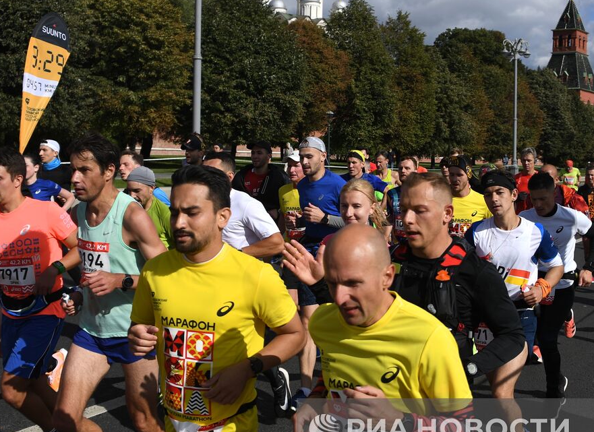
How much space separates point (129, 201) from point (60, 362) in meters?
1.58

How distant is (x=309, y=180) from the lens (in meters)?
7.15

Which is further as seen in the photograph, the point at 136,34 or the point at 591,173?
the point at 136,34

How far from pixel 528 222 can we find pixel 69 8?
3297cm

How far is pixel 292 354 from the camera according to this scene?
10.5 ft

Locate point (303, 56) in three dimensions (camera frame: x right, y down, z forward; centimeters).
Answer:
(37, -976, 4762)

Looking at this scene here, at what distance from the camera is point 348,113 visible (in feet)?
192

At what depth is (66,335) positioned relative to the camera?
8.41 meters

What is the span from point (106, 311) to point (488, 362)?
6.75ft

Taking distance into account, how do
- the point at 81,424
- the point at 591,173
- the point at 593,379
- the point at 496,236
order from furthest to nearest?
the point at 591,173 > the point at 593,379 > the point at 496,236 > the point at 81,424

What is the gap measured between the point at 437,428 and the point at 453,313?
3.33ft

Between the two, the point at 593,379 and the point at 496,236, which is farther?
the point at 593,379

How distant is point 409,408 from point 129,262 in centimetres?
228

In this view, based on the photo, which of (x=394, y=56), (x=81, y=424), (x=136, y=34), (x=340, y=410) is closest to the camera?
(x=340, y=410)

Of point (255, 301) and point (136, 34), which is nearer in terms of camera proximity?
point (255, 301)

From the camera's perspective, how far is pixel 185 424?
303 cm

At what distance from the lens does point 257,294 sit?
313 centimetres

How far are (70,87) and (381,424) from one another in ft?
113

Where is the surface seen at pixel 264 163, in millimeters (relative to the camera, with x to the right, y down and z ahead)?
(-353, -576, 8501)

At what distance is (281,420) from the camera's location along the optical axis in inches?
229

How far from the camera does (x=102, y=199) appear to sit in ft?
14.4

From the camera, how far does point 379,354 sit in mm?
2514

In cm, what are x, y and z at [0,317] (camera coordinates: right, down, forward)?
(-196, 67, 517)
